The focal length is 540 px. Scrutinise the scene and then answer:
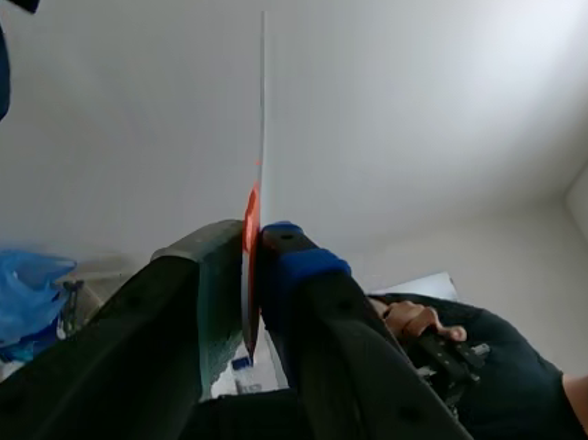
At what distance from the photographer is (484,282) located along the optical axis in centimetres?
252.5

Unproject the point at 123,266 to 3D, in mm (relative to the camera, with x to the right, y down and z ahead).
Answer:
(-655, 177, 2079)

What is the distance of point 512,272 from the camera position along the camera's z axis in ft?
8.34

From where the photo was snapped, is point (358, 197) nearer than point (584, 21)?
No

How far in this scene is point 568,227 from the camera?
2.62 meters

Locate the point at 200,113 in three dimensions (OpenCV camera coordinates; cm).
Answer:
(-25.9, -29.5, 150.2)

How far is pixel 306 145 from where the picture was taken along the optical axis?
5.746 feet

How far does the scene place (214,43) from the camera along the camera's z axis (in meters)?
1.31

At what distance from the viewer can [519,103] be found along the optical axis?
184.1 cm

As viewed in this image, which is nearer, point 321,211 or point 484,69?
point 484,69

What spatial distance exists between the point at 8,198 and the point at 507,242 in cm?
212.8

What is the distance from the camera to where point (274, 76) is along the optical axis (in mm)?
1452

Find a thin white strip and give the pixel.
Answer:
(263, 107)

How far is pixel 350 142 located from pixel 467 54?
45.5 centimetres

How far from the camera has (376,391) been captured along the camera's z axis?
69mm

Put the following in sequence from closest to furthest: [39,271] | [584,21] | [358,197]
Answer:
[584,21] < [39,271] < [358,197]

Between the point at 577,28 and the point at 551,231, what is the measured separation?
128.6cm

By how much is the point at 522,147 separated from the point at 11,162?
179.0 centimetres
